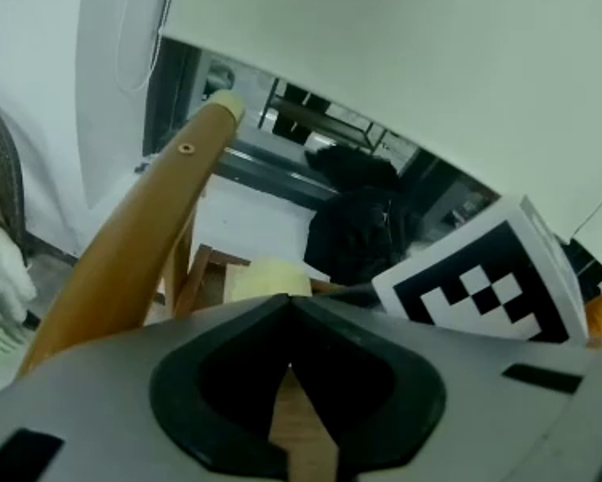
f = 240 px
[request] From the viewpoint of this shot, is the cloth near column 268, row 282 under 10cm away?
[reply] no
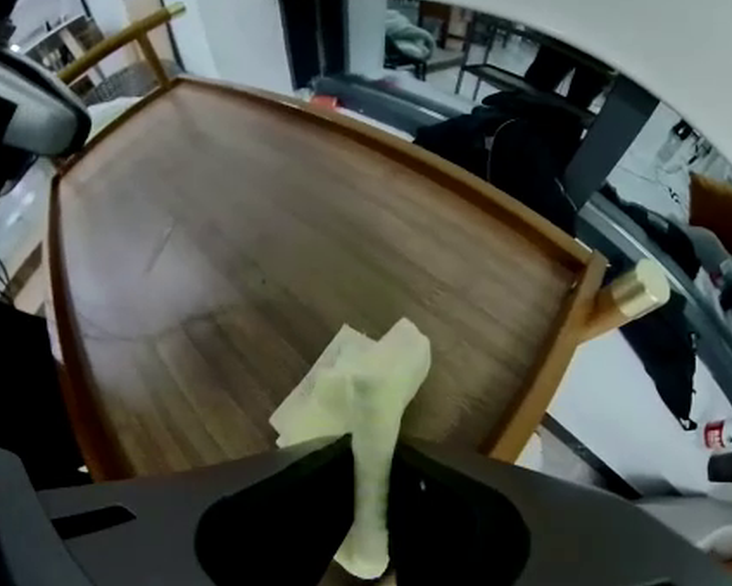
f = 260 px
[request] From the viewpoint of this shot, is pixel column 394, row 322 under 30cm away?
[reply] yes
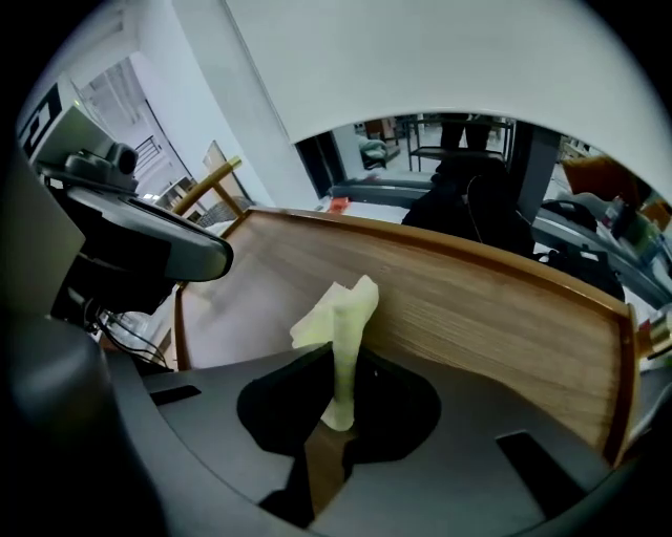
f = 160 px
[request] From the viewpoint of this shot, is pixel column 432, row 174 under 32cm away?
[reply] no
